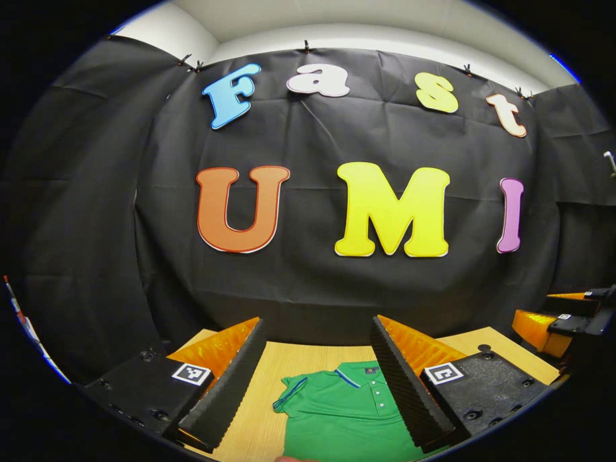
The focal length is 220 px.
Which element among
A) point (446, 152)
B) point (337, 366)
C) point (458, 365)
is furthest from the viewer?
point (446, 152)

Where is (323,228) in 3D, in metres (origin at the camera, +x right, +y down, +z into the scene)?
(0.040, -0.008, 0.563)

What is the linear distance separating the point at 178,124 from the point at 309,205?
616 millimetres

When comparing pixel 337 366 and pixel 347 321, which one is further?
pixel 347 321

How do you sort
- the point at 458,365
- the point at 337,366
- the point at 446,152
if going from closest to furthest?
the point at 458,365 → the point at 337,366 → the point at 446,152

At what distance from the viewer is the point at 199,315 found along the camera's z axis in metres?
0.597

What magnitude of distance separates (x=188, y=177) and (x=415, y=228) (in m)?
0.710

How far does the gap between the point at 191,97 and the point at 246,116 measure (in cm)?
33.8

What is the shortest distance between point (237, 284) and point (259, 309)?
105 mm

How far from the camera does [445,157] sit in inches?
21.42

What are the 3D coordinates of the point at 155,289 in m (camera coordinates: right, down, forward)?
(-0.508, 0.216, 0.554)

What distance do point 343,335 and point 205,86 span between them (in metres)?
1.179

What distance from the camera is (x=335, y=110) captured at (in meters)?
0.577

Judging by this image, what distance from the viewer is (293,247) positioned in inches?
22.29

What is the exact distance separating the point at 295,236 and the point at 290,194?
12.9cm

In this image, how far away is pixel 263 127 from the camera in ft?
1.952

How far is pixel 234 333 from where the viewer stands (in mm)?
116

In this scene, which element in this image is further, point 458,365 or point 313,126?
point 313,126

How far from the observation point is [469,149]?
20.78 inches

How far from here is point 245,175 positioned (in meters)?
0.589

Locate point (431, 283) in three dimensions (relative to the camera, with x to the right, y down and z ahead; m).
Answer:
(0.359, 0.175, 0.536)

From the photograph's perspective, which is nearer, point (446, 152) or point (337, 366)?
point (337, 366)

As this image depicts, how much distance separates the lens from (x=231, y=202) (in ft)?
1.921
